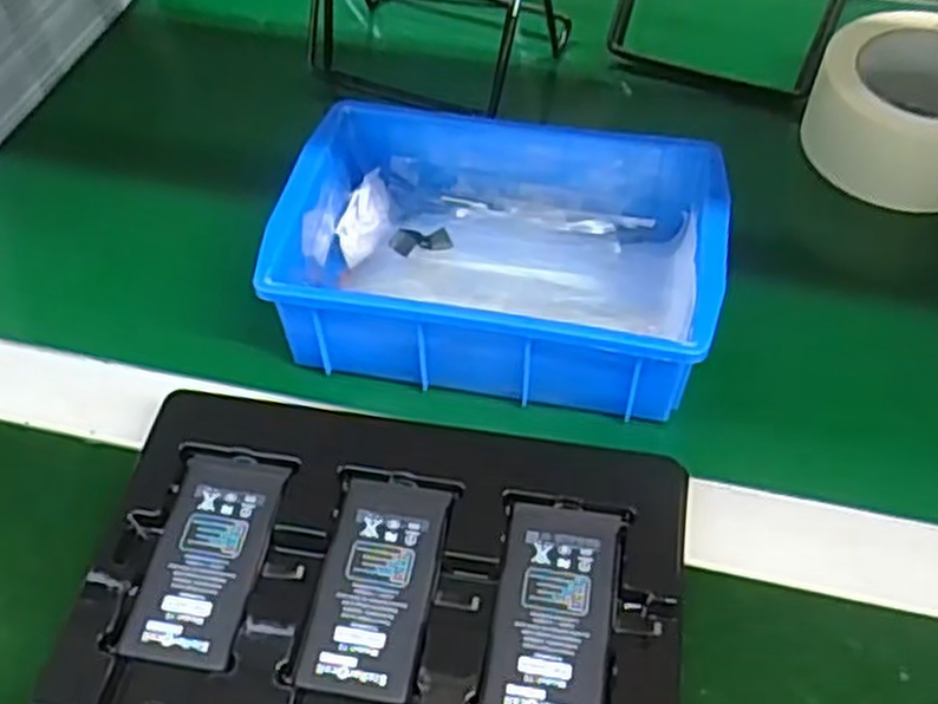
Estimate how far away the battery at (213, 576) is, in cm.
37.0
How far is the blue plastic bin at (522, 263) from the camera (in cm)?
45.6
